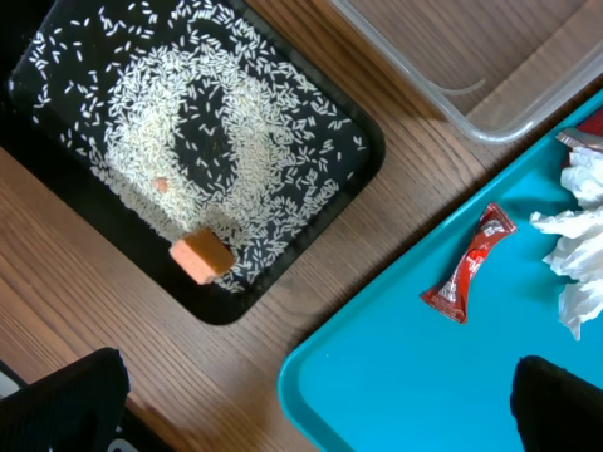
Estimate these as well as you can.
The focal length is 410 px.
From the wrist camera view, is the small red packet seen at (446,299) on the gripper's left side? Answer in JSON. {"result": false}
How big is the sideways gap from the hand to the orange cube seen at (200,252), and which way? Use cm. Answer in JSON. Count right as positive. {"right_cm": -8.5}
